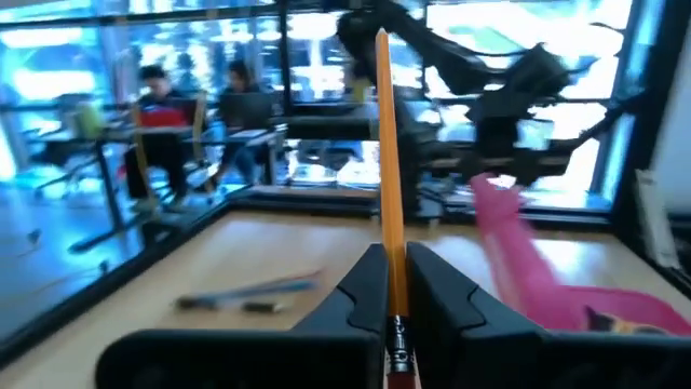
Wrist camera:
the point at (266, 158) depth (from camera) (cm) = 227.5
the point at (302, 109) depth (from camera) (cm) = 109.6
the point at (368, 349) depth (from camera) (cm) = 3.5
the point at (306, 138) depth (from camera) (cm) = 104.8
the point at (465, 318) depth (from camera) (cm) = 6.1
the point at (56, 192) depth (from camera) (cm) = 351.5
